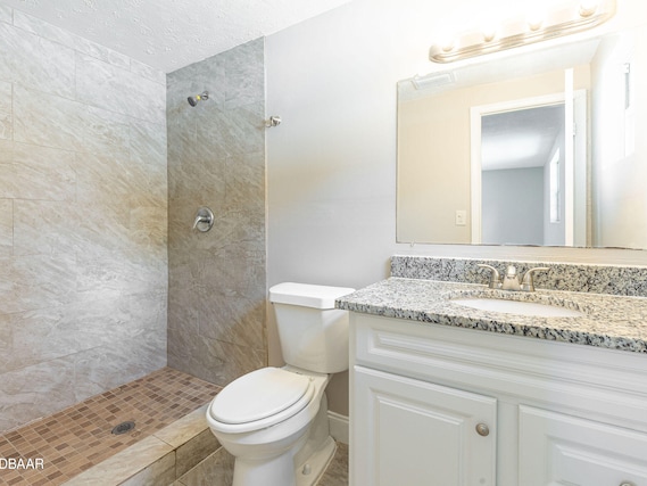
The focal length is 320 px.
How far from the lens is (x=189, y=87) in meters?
2.18

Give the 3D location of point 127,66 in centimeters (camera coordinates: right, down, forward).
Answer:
(-127, -114, 207)

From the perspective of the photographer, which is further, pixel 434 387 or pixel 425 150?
pixel 425 150

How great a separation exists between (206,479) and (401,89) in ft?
6.48

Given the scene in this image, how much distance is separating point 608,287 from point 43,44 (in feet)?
9.21

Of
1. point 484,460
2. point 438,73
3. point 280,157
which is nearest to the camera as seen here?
point 484,460

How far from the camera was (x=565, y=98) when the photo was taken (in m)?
1.23

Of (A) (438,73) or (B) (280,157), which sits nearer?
(A) (438,73)

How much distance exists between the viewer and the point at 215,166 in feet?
6.70

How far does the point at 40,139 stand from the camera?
5.55 feet

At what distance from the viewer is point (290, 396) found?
1.26 m

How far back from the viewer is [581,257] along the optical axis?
119 centimetres

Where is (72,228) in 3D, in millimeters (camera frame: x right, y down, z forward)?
(-1446, -85, 1828)

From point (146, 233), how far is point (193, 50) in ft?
4.00

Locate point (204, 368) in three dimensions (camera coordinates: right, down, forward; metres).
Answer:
(-0.80, 0.83, 2.14)

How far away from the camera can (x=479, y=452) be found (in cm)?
86

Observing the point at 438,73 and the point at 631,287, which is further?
the point at 438,73

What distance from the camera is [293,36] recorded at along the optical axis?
175cm

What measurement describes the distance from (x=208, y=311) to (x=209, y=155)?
1010 mm

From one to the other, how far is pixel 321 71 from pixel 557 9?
38.7 inches

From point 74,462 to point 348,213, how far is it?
167 centimetres

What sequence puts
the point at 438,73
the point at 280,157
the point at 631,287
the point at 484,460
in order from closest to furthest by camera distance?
the point at 484,460 < the point at 631,287 < the point at 438,73 < the point at 280,157

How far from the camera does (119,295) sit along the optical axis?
6.75 ft
